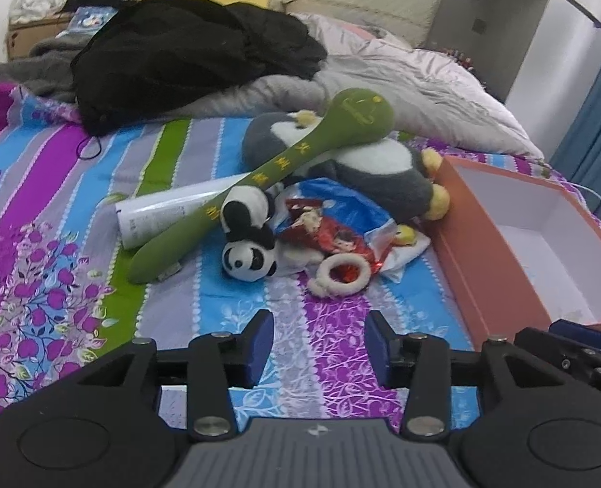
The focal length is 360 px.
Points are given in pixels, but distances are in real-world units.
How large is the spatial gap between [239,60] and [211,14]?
0.464 feet

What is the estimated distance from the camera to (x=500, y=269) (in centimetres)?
38.2

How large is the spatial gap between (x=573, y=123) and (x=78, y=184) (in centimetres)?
282.8

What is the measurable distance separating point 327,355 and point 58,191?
44.3 centimetres

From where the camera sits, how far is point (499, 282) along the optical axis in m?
0.38

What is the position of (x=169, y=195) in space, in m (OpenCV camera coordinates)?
(-0.163, -0.059, 0.426)

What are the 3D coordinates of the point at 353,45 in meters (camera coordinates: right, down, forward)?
(0.177, -0.693, 1.118)

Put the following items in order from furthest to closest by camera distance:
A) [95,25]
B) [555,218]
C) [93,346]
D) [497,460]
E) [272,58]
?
[95,25] > [272,58] > [555,218] > [93,346] > [497,460]

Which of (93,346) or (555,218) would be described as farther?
(555,218)

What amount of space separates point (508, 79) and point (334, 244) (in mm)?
2002

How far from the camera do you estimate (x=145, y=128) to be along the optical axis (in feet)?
1.98

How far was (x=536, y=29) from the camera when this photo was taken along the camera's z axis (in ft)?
4.74

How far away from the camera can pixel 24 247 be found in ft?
1.18

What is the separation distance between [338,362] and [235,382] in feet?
0.93

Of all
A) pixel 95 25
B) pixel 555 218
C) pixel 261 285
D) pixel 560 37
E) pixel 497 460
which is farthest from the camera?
pixel 560 37

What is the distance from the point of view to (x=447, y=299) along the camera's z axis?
17.97 inches

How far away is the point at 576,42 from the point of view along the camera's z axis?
149.1 cm

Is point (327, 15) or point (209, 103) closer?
point (209, 103)

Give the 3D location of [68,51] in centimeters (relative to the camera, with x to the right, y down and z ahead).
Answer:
(-64.3, -51.6, 73.4)

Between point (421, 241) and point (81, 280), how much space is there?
458 mm

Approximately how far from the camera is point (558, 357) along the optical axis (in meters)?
0.15

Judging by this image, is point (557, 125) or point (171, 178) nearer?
point (171, 178)

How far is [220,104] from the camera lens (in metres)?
0.66
